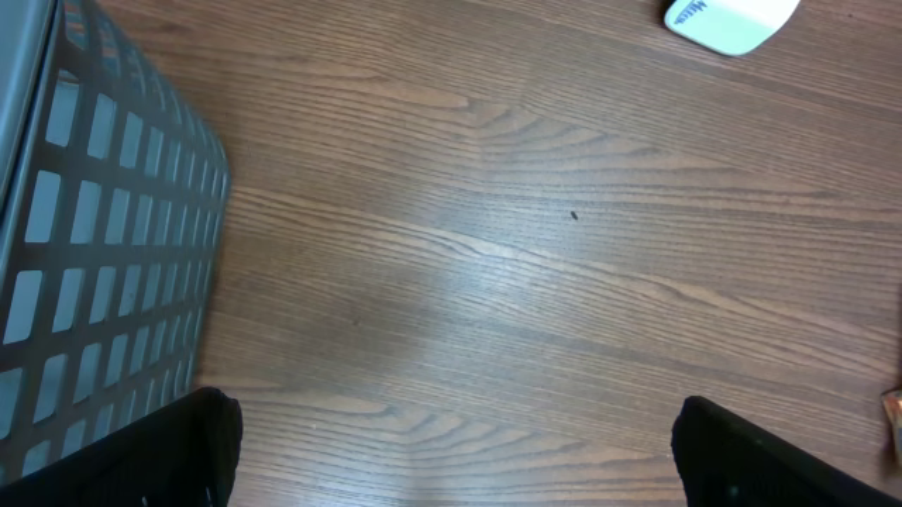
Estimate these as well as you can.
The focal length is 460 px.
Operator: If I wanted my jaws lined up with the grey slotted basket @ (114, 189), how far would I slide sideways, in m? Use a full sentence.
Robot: Taken left-right from the claw, the grey slotted basket @ (114, 189) is located 0.156 meters to the left.
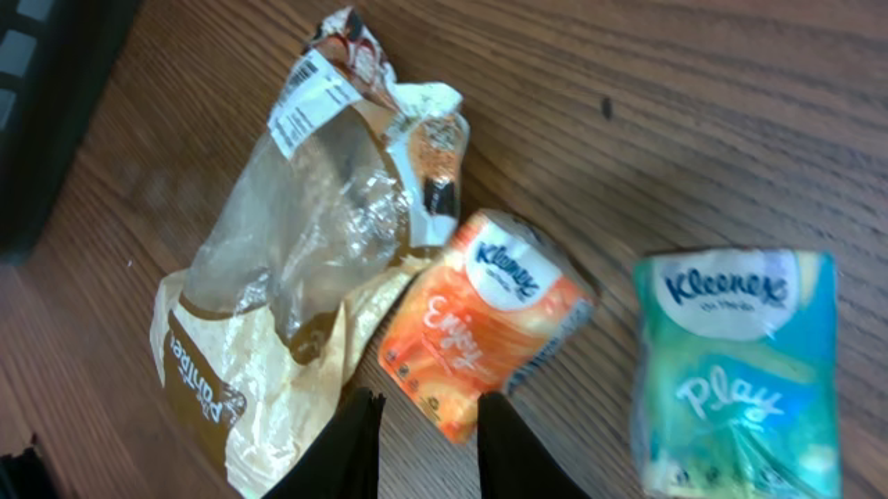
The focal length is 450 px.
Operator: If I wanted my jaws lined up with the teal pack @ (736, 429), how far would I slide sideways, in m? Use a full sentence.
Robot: Taken left-right from the claw, the teal pack @ (736, 429) is located 0.082 meters to the right.
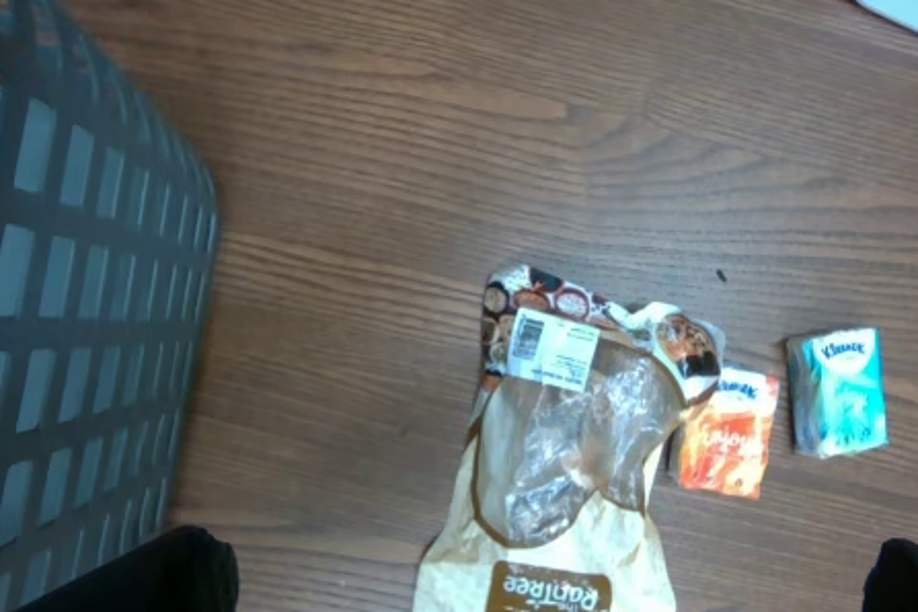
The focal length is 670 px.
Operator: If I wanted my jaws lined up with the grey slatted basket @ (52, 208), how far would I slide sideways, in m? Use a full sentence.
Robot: Taken left-right from the claw, the grey slatted basket @ (52, 208) is located 0.154 meters to the left.
